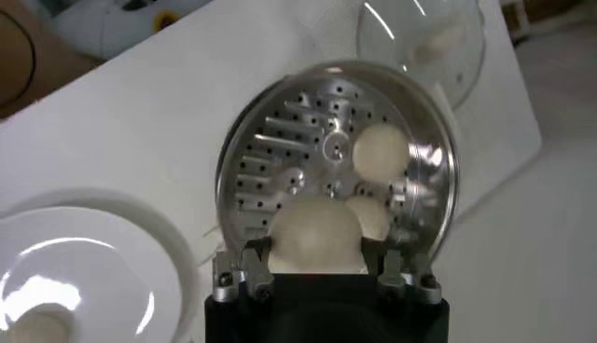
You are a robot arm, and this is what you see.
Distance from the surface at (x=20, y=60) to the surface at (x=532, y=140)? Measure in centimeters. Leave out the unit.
135.4
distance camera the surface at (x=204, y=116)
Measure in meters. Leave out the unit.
0.485
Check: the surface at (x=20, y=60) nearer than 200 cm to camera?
Yes.
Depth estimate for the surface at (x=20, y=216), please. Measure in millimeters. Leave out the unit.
422
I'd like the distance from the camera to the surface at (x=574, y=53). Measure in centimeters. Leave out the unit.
104.3
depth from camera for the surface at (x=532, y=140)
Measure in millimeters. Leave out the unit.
694
